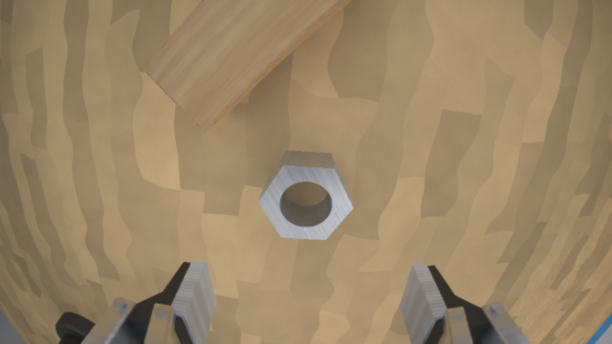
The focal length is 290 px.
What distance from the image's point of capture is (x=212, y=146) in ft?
0.476

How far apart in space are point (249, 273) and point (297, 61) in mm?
131

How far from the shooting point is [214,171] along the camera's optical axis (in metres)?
0.151

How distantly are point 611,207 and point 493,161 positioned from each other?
0.176 metres

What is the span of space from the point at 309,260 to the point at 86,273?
0.193m

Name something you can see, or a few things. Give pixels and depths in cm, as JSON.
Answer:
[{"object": "block", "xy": [231, 51], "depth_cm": 9.2}, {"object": "nut", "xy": [302, 216], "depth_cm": 14.8}]

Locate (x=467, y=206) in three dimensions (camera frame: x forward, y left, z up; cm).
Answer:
(15.8, -9.8, -2.1)

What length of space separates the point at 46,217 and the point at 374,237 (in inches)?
9.84

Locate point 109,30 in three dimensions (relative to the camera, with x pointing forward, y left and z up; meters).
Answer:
(0.119, 0.105, 0.076)

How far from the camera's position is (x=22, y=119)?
0.447 ft

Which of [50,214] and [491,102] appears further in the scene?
[50,214]

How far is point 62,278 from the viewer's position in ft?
0.643

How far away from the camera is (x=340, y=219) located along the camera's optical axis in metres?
0.137

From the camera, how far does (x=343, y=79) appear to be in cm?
13.1

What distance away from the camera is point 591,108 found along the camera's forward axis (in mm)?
129

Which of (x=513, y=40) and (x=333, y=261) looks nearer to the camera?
(x=513, y=40)

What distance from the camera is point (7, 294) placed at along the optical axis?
0.753 ft

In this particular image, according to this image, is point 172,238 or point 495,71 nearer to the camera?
point 495,71
